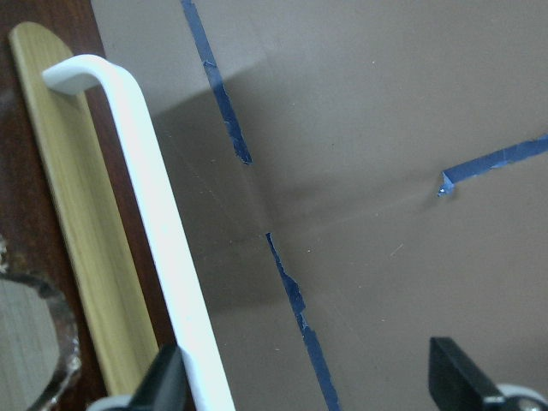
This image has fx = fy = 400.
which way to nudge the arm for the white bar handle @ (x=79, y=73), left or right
left

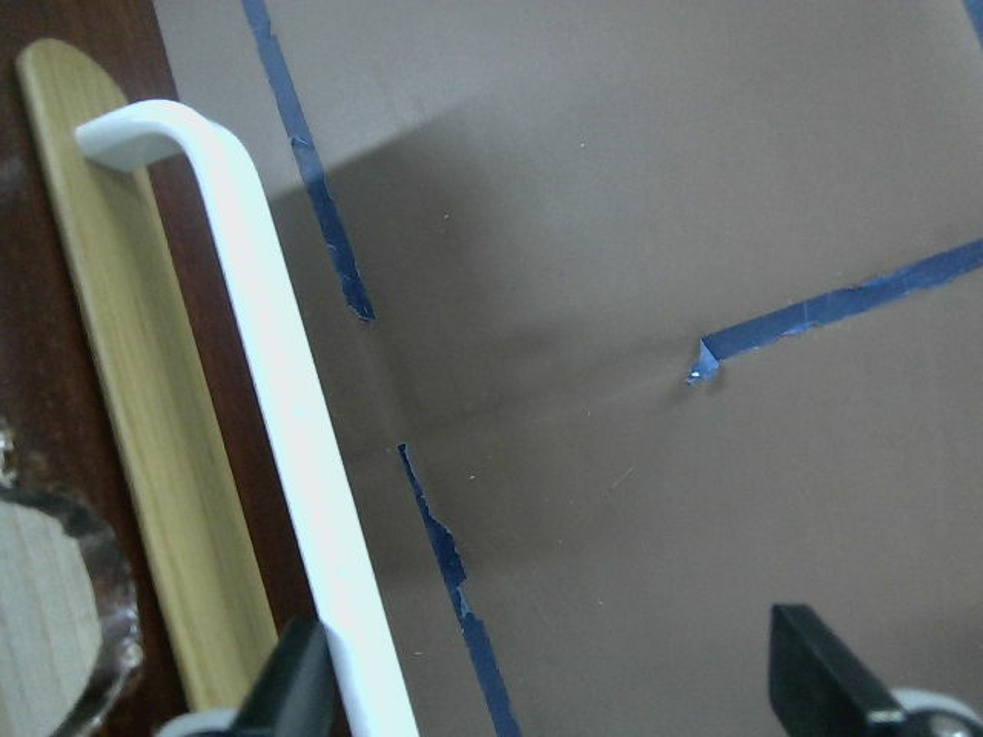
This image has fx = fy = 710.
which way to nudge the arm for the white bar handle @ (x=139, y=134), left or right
left

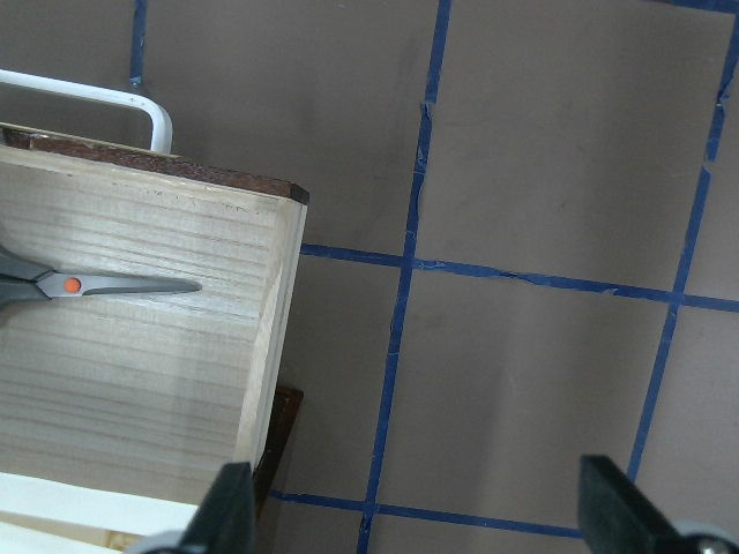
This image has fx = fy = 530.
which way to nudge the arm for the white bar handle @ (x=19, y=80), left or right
left

